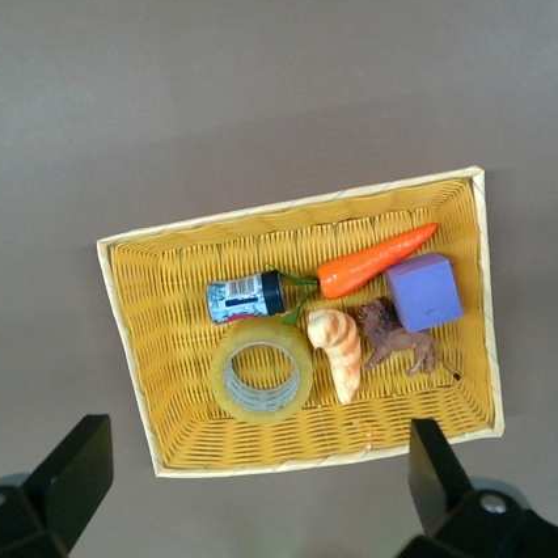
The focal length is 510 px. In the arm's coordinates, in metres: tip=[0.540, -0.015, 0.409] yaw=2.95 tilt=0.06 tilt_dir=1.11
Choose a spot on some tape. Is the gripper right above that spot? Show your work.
Tape: pixel (248, 404)
Spot straight below the gripper: (291, 235)
Error right in the picture ≈ -0.051 m
Error up in the picture ≈ -0.183 m
Picture right, in the arm's axes = (cos(yaw), sin(yaw)) = (cos(2.95), sin(2.95)) = (-0.982, 0.190)
Picture up, in the arm's axes = (-sin(yaw), cos(yaw)) = (-0.190, -0.982)
Move = error right · picture right + error up · picture up = -0.051 · (-0.982, 0.190) + (-0.183) · (-0.190, -0.982) = (0.085, 0.170) m
Target = tip + move = (0.540, -0.015) + (0.085, 0.170) = (0.625, 0.155) m
Distance to move = √(0.085² + 0.170²) = 0.190 m
Lined up (within 0.02 m)? 0.190 ≥ 0.02, so no
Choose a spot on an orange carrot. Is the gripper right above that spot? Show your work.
Orange carrot: pixel (341, 275)
Spot straight below the gripper: (291, 235)
Error right in the picture ≈ 0.052 m
Error up in the picture ≈ -0.038 m
Picture right, in the arm's axes = (cos(yaw), sin(yaw)) = (cos(2.95), sin(2.95)) = (-0.982, 0.190)
Picture up, in the arm's axes = (-sin(yaw), cos(yaw)) = (-0.190, -0.982)
Move = error right · picture right + error up · picture up = 0.052 · (-0.982, 0.190) + (-0.038) · (-0.190, -0.982) = (-0.044, 0.047) m
Target = tip + move = (0.540, -0.015) + (-0.044, 0.047) = (0.496, 0.032) m
Distance to move = √((-0.044)² + 0.047²) = 0.064 m
Lined up (within 0.02 m)? 0.064 ≥ 0.02, so no
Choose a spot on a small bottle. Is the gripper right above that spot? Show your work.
Small bottle: pixel (248, 296)
Spot straight below the gripper: (291, 235)
Error right in the picture ≈ -0.046 m
Error up in the picture ≈ -0.058 m
Picture right, in the arm's axes = (cos(yaw), sin(yaw)) = (cos(2.95), sin(2.95)) = (-0.982, 0.190)
Picture up, in the arm's axes = (-sin(yaw), cos(yaw)) = (-0.190, -0.982)
Move = error right · picture right + error up · picture up = -0.046 · (-0.982, 0.190) + (-0.058) · (-0.190, -0.982) = (0.056, 0.048) m
Target = tip + move = (0.540, -0.015) + (0.056, 0.048) = (0.596, 0.033) m
Distance to move = √(0.056² + 0.048²) = 0.074 m
Lined up (within 0.02 m)? 0.074 ≥ 0.02, so no
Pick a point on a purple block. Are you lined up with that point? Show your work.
Purple block: pixel (422, 283)
Spot straight below the gripper: (291, 235)
Error right in the picture ≈ 0.134 m
Error up in the picture ≈ -0.043 m
Picture right, in the arm's axes = (cos(yaw), sin(yaw)) = (cos(2.95), sin(2.95)) = (-0.982, 0.190)
Picture up, in the arm's axes = (-sin(yaw), cos(yaw)) = (-0.190, -0.982)
Move = error right · picture right + error up · picture up = 0.134 · (-0.982, 0.190) + (-0.043) · (-0.190, -0.982) = (-0.123, 0.068) m
Target = tip + move = (0.540, -0.015) + (-0.123, 0.068) = (0.417, 0.053) m
Distance to move = √((-0.123)² + 0.068²) = 0.141 m
Lined up (within 0.02 m)? 0.141 ≥ 0.02, so no
